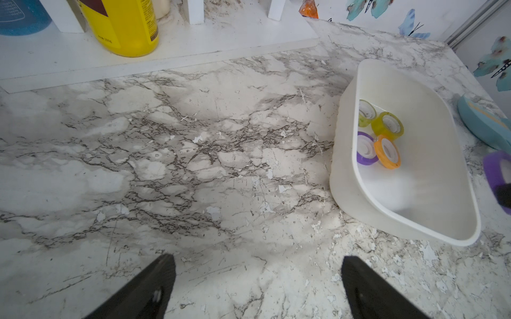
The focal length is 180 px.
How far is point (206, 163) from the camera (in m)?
0.214
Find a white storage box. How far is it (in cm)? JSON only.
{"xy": [416, 201], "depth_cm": 25.4}
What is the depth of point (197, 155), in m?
0.214
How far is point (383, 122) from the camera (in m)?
0.295
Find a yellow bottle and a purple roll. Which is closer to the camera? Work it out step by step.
Yellow bottle: pixel (121, 20), depth ≈ 19.0 cm
Purple roll: pixel (366, 153), depth ≈ 26.9 cm
Depths: 19.0 < 26.9
Answer: yellow bottle
